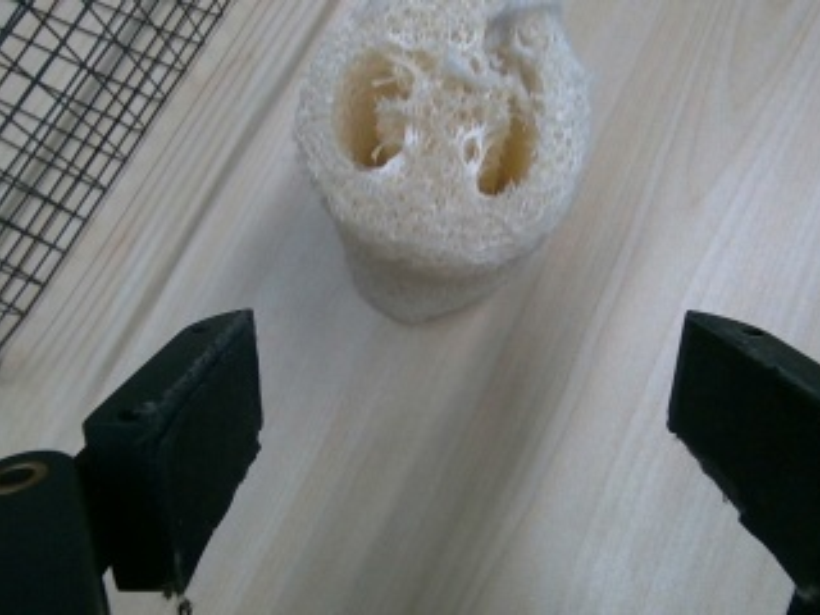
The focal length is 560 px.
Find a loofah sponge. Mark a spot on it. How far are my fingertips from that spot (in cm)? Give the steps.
Where the fingertips would meet: pixel (465, 344), depth ≈ 11.4 cm
Loofah sponge: pixel (447, 111), depth ≈ 11.3 cm
Ahead = object depth − fingertip depth = 11.3 − 11.4 = -0.1 cm
Right of the fingertips ≈ -0.4 cm
Down from the fingertips ≈ -4.7 cm
Total distance = √(ahead² + right² + down²) = √((-0.1)² + (-0.4)² + (-4.7)²) = 4.7 cm
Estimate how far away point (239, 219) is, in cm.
19.4
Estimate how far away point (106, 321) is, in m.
0.188
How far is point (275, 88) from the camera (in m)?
0.203
